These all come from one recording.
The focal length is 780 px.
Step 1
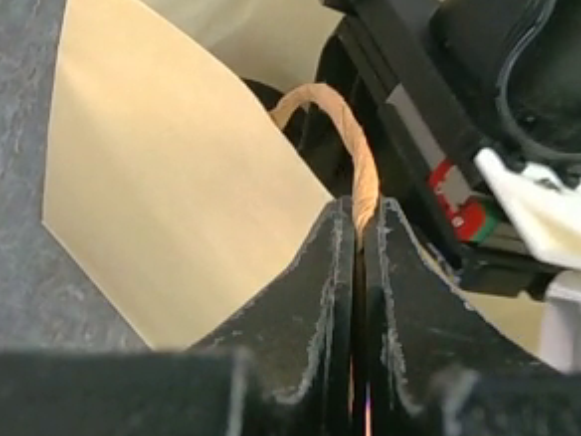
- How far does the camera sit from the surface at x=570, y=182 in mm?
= 177
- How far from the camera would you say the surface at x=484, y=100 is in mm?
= 180
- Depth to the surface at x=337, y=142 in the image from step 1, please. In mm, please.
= 247
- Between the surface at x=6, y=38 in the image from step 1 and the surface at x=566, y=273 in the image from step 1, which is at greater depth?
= surface at x=6, y=38 in the image from step 1
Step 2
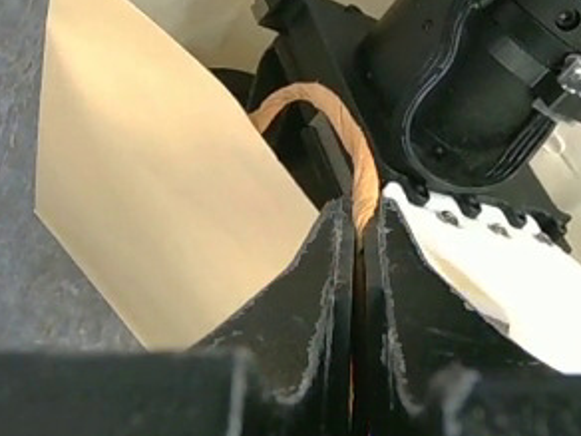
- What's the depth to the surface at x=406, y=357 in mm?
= 78
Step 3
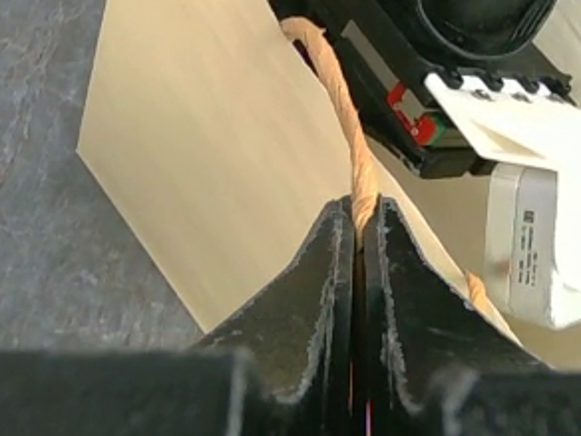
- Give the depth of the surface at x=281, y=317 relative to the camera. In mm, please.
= 92
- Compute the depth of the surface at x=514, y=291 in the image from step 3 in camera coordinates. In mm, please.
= 209
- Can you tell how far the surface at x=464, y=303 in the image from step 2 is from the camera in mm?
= 95
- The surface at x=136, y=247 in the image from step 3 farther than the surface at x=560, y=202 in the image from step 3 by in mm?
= 249
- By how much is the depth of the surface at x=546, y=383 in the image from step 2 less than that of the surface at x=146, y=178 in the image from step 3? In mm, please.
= 327
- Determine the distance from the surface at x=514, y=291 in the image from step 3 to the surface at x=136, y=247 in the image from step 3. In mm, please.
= 275
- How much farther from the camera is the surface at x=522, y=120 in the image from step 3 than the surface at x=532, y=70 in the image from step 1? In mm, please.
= 39
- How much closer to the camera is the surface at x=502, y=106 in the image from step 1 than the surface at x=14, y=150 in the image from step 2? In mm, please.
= 264
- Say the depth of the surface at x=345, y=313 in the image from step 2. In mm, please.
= 96
